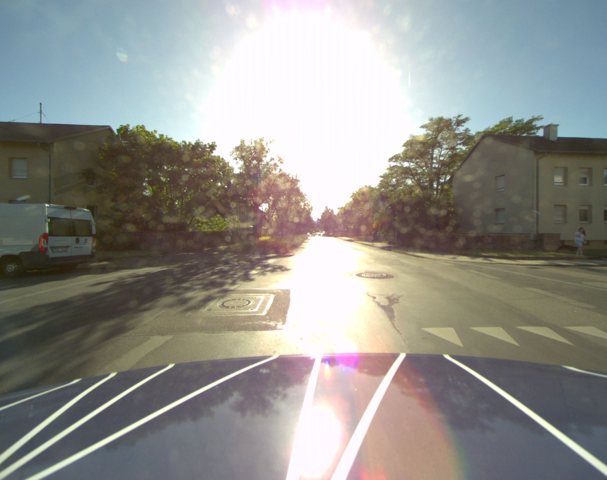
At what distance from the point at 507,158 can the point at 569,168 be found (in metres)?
3.89

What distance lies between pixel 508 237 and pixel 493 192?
642cm

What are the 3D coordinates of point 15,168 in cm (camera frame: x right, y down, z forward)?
(-1882, -469, 1738)

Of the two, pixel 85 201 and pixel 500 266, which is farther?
pixel 85 201

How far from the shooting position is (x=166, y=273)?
10.0 m

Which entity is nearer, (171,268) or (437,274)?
(437,274)

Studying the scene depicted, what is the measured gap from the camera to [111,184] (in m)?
18.8

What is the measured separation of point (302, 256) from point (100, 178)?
51.6ft

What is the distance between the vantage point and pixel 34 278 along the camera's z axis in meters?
9.61

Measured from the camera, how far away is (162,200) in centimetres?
1881

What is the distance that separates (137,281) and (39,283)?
3014 millimetres

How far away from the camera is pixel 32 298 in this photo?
6669mm

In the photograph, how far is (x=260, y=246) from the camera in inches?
731

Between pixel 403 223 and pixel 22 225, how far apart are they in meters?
22.7

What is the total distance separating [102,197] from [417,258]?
2486 cm

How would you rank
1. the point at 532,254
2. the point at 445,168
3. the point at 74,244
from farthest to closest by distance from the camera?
1. the point at 445,168
2. the point at 532,254
3. the point at 74,244

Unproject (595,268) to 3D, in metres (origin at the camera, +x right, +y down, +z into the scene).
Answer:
(13.52, 1.34, 10.50)

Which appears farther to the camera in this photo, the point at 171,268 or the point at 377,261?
the point at 377,261

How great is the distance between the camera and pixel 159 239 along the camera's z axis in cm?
1642

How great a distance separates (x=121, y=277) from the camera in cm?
912

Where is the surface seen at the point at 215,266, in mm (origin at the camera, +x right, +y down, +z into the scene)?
(-3985, 1213, 11743)

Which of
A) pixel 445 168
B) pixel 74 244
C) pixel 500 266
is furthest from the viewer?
pixel 445 168

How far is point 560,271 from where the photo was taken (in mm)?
9779
